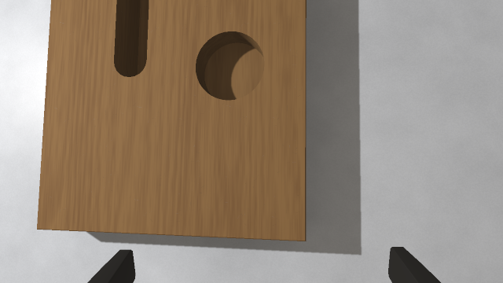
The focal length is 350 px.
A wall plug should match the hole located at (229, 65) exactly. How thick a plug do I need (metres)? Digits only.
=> 0.038
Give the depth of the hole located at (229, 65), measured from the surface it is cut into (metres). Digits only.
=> 0.017
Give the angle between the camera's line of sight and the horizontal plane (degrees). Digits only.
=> 80
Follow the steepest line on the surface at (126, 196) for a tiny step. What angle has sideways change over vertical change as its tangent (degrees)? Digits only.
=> 90
